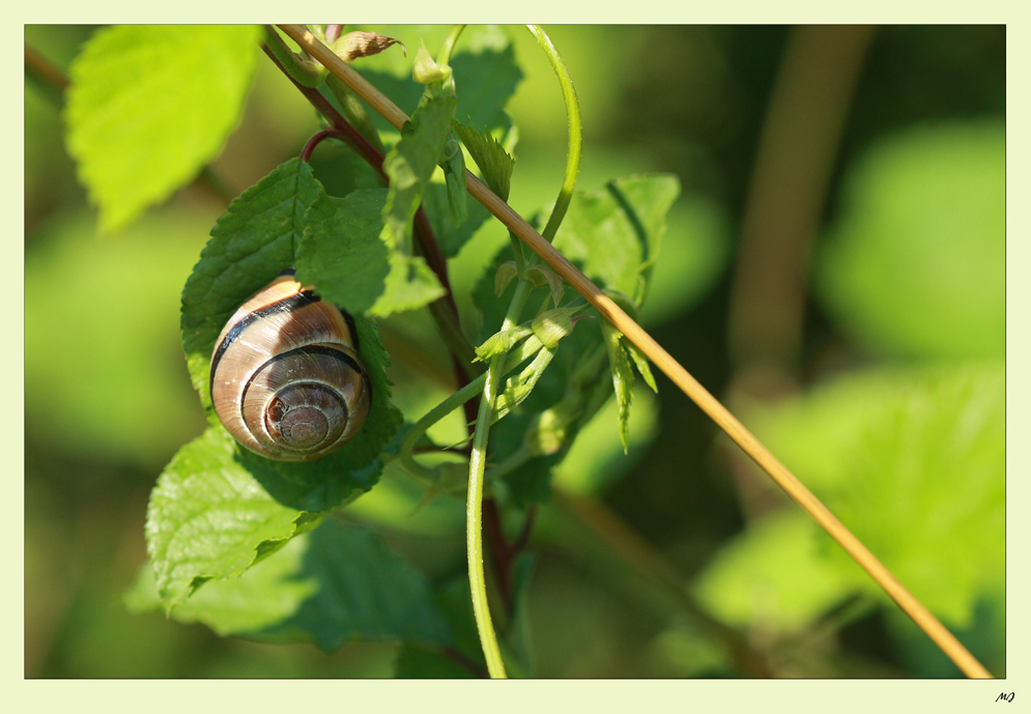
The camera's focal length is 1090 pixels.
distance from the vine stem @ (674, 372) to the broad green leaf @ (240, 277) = 51 millimeters
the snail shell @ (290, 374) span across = 21 millimeters
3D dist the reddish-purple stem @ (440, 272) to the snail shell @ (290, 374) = 22 millimeters
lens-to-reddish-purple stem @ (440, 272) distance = 133 millimeters
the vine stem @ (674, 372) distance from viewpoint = 122 millimeters
